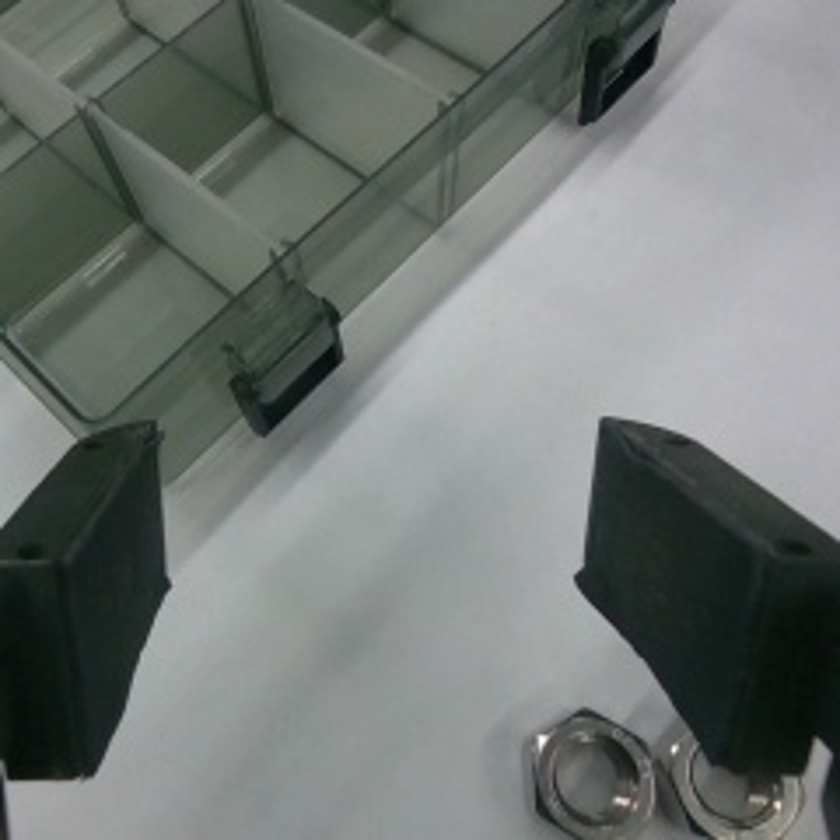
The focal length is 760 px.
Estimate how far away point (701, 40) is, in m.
0.207
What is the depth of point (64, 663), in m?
0.064
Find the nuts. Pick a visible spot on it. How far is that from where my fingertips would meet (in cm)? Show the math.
Where the fingertips would meet: at (382, 470), depth ≈ 11.4 cm
Nuts: at (589, 778), depth ≈ 13.9 cm
Forward = object depth − fingertip depth = 13.9 − 11.4 = 2.5 cm
Right of the fingertips ≈ 4.0 cm
Down from the fingertips ≈ 5.9 cm
Distance = √(forward² + right² + down²) = √(2.5² + 4.0² + 5.9²) = 7.6 cm
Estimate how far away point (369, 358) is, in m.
0.180
